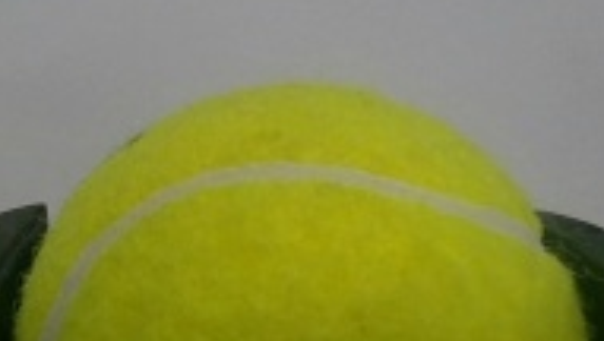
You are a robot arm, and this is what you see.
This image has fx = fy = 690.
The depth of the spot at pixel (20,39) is 244 mm.
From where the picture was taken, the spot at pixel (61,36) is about 249 mm away.
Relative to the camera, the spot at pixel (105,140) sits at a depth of 237 mm.
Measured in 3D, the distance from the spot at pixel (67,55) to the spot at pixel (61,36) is 8 mm.
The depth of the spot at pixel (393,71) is 288 mm.
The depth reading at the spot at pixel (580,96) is 313 mm.
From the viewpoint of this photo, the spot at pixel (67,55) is 247 mm away.
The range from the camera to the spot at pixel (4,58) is 239 mm.
